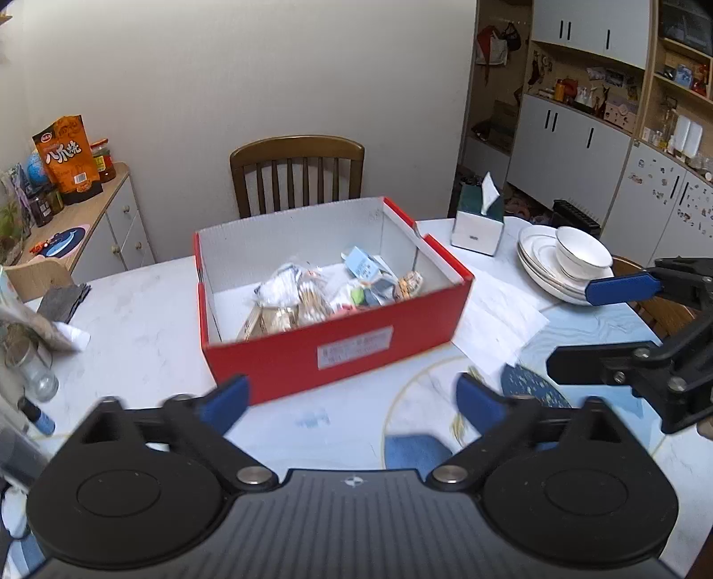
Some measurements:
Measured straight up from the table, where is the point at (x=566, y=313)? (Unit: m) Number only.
0.000

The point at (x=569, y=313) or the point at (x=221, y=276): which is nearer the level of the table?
point at (x=569, y=313)

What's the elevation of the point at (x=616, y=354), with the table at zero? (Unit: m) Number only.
0.231

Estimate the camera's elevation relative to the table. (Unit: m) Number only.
0.316

